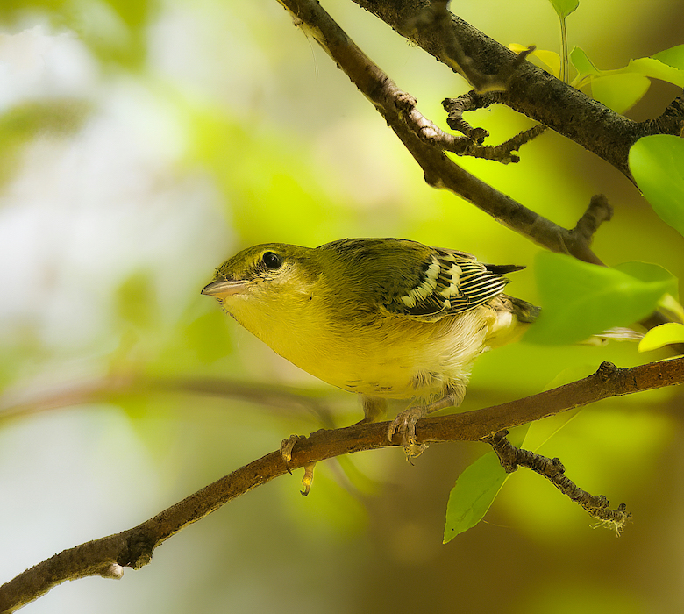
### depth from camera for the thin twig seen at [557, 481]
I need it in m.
0.229m

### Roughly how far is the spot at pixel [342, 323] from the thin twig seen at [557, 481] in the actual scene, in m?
0.091m

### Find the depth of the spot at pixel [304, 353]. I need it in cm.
28.2cm

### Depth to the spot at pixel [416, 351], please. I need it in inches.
11.3in

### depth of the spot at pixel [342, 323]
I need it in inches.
11.1in

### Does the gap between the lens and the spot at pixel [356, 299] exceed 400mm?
No

